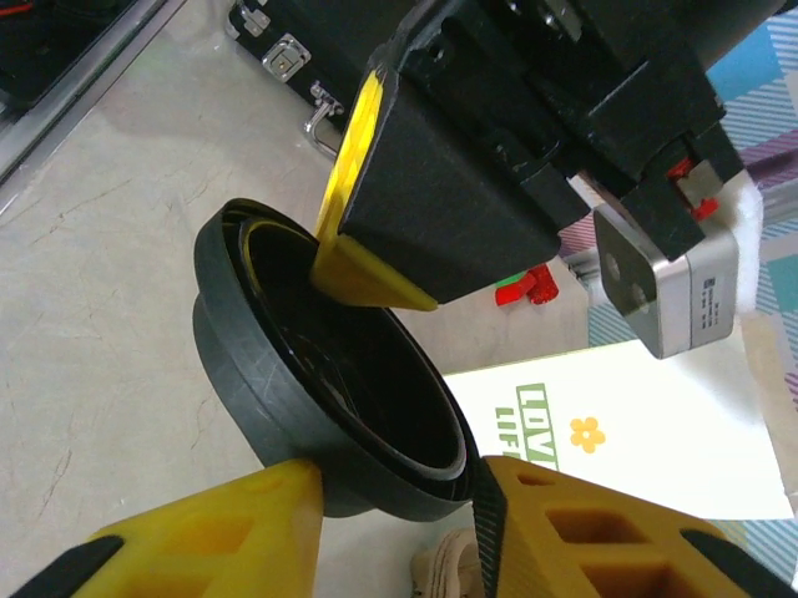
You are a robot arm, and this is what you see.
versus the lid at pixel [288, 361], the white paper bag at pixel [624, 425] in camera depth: farther
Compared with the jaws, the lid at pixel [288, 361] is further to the left in the image.
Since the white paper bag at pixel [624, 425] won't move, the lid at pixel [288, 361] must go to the right in the image to meet it.
